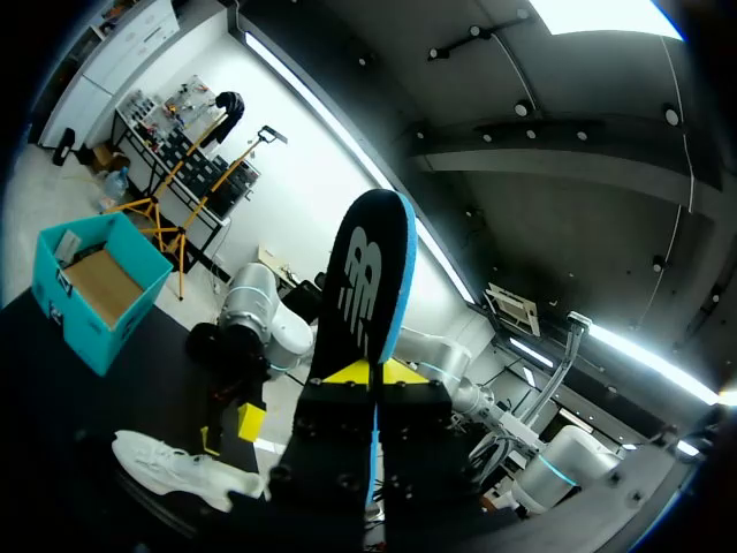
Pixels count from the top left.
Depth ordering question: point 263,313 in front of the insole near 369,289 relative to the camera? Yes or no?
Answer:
No.
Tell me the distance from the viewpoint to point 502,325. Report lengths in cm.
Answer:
It's roughly 505.9 centimetres from the lens.
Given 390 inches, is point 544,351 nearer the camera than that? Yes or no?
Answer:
Yes.
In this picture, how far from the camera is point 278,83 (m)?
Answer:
2.496 metres, roughly.
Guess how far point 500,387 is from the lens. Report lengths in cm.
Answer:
I'd estimate 514.0 centimetres.
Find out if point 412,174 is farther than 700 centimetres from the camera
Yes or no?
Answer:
No.
